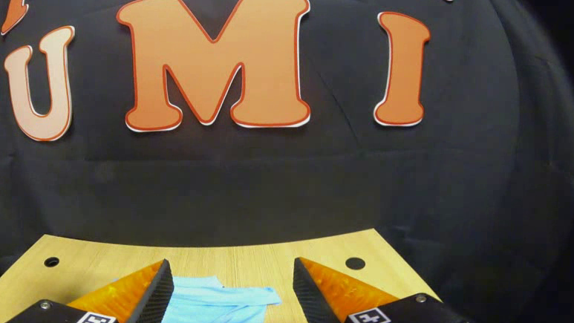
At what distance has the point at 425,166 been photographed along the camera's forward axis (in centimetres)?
60.5

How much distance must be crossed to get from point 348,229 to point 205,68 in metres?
0.591

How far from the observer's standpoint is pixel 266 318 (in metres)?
0.368

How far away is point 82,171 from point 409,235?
3.327 ft

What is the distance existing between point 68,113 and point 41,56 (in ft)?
0.616

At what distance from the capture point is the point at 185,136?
421 mm

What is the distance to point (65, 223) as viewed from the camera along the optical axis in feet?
1.385

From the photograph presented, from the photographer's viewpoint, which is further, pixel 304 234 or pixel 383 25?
pixel 304 234

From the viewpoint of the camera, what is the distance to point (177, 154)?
43.2cm

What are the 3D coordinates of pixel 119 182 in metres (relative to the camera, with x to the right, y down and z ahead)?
(-0.365, 0.055, 0.431)

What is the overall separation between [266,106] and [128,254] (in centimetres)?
56.0

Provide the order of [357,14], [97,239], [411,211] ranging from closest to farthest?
[357,14] < [97,239] < [411,211]

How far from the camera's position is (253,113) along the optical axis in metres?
0.432

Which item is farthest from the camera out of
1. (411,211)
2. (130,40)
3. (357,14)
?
(411,211)

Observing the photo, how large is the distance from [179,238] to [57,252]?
407 mm

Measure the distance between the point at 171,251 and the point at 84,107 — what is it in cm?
47.1

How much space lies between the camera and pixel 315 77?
436 mm

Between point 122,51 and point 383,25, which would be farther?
point 383,25

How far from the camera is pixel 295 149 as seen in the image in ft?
1.603

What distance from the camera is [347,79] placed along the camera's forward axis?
17.91 inches

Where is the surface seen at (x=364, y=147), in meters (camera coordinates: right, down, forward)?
(0.181, -0.035, 0.528)

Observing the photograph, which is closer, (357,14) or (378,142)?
(357,14)

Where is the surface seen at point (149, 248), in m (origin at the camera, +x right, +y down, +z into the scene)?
(-0.365, 0.281, 0.537)
